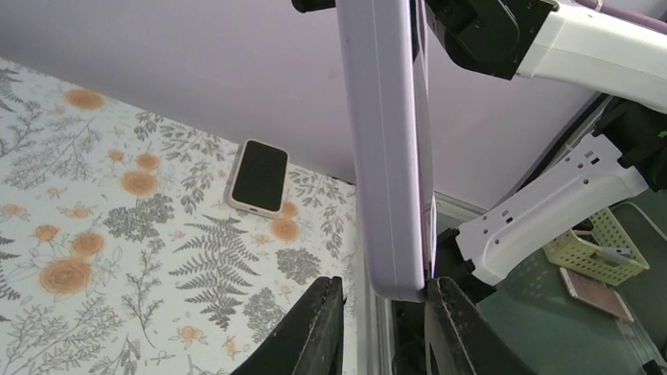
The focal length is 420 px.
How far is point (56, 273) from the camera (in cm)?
39.9
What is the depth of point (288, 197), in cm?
63.5
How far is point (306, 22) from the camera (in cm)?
62.5
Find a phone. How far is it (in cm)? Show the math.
Location: (254, 194)
Opposite edges: (235, 171), (284, 185)
Size in the image = √((284 - 235)² + (185 - 171)²) = 51 px
Physical size ≈ 7.4 cm
Depth = focal length × physical size / size in the image = 420 × 7.4 / 51 = 60.9 cm
